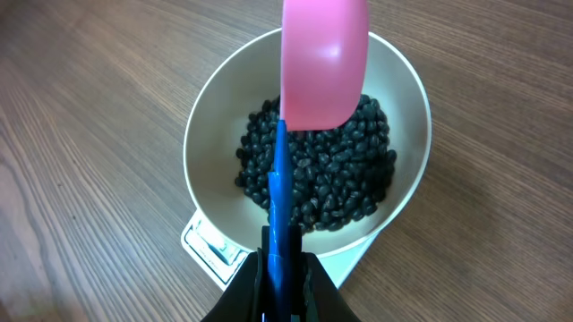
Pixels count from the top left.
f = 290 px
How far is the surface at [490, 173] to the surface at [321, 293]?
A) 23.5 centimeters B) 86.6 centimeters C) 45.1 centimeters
A
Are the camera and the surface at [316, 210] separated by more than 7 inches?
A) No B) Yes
B
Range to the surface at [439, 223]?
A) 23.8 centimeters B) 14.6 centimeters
A
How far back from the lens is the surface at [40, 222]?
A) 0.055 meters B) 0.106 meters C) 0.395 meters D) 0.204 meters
C
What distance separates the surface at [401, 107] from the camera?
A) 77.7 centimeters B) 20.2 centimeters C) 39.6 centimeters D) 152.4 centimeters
B
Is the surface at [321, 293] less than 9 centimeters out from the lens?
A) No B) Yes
B
